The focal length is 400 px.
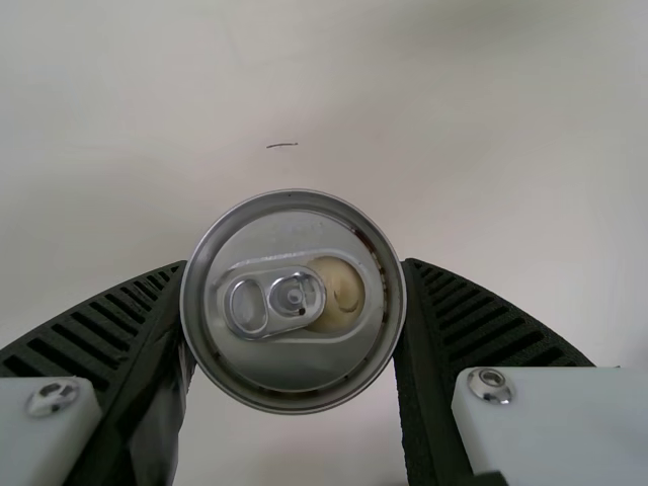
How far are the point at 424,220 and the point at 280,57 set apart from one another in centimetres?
16.8

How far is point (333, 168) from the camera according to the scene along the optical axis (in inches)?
11.55

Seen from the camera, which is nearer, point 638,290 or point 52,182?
point 52,182

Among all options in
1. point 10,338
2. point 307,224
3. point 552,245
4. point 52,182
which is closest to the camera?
point 307,224

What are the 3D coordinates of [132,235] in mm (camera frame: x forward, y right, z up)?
(260, -127, 1)

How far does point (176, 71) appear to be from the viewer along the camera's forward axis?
28.9 centimetres

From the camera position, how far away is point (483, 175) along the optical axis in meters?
0.313

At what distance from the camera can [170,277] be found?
11.0 centimetres

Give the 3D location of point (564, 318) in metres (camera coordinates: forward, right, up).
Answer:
(0.299, 0.184, -0.062)

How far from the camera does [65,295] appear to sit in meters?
0.246

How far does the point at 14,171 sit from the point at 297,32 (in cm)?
22.4

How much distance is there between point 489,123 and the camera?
0.325 metres

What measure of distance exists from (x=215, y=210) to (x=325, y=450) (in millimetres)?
174

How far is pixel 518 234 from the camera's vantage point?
30.8 centimetres

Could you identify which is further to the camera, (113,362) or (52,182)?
(52,182)

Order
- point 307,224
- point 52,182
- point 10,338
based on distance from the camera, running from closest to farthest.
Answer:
point 307,224 → point 10,338 → point 52,182

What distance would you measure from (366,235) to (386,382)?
189mm

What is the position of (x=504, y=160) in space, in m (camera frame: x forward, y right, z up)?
(0.320, 0.147, 0.062)

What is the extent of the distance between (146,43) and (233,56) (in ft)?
0.209

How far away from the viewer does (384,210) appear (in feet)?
0.961

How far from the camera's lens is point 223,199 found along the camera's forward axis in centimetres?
27.5

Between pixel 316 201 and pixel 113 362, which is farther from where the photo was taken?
pixel 316 201

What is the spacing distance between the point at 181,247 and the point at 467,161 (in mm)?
225
